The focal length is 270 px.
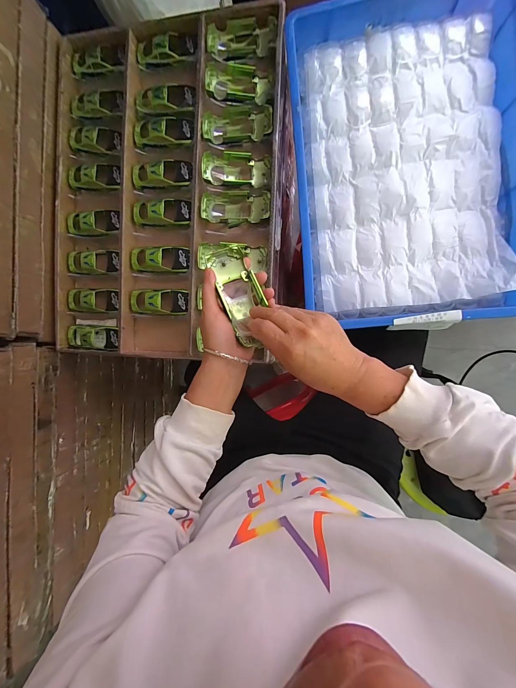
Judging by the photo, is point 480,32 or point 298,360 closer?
point 298,360

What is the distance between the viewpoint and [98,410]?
720 millimetres

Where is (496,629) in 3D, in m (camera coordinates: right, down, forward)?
(0.138, 0.166, 0.157)

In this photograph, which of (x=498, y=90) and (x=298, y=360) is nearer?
(x=298, y=360)

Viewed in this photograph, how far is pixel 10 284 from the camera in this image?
1.590 feet

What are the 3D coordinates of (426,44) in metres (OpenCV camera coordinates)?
(0.297, -0.526, 0.475)

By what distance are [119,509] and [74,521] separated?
508 mm

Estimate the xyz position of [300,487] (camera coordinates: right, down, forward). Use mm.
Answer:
(51, 172, 320)

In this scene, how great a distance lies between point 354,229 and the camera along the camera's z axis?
49.5 centimetres

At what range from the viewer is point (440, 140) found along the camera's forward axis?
0.462m

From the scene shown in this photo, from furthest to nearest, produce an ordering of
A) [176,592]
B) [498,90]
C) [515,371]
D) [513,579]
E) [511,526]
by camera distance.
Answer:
[515,371] → [498,90] → [511,526] → [176,592] → [513,579]

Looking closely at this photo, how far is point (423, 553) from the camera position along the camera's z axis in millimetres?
187

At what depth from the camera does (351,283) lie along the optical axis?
0.487 metres

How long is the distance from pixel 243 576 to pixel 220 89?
749 millimetres

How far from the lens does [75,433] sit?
640mm

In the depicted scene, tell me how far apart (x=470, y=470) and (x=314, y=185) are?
1.652 feet

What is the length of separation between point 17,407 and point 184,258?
16.71 inches

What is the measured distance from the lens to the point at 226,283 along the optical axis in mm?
362

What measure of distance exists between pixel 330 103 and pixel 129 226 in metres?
0.449

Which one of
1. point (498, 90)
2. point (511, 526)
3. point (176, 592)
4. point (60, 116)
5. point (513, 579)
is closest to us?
point (513, 579)

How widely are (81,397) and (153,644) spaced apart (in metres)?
0.617

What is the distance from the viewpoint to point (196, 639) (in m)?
0.178

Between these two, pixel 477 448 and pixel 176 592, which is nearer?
pixel 176 592
